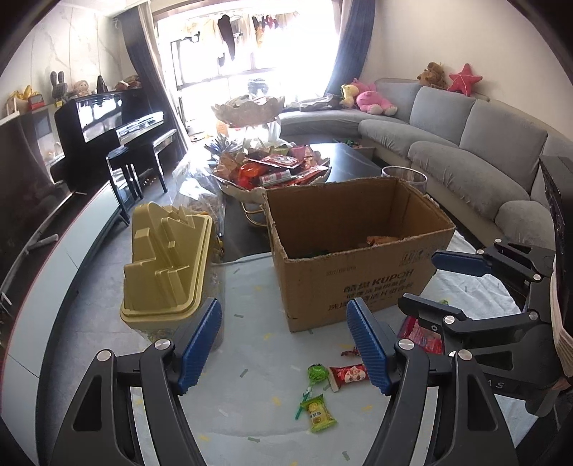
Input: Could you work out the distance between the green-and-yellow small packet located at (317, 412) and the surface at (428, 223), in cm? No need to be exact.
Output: About 30 cm.
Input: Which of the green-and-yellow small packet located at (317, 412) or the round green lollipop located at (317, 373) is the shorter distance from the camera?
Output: The green-and-yellow small packet is in front.
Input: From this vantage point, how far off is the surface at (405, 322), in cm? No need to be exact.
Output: The surface at (405, 322) sits about 28 cm away.
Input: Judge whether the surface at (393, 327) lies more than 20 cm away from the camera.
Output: Yes.
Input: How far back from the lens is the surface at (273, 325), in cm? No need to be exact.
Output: Its depth is about 31 cm.
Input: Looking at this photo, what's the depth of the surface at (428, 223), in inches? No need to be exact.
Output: Somewhere near 11 in.
